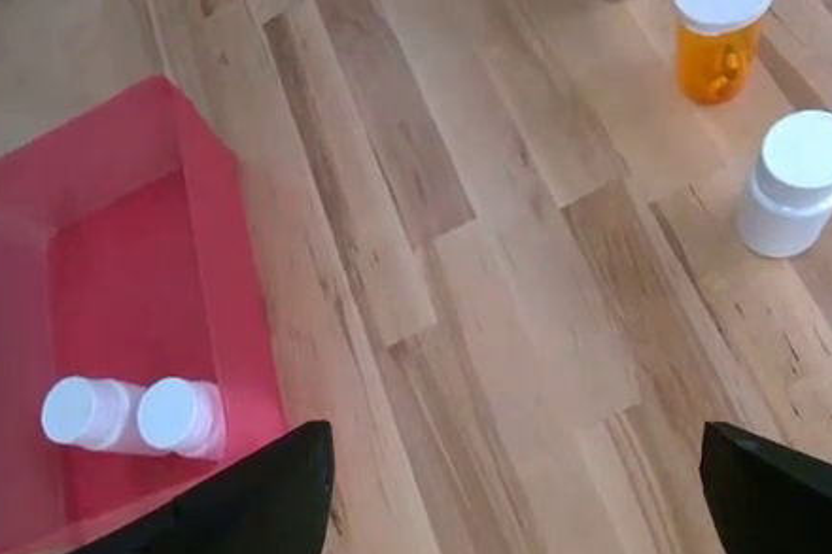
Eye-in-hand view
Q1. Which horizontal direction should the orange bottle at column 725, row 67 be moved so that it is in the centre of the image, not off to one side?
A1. left

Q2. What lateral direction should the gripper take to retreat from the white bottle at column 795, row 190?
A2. left

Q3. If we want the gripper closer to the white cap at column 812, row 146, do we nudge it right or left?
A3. right

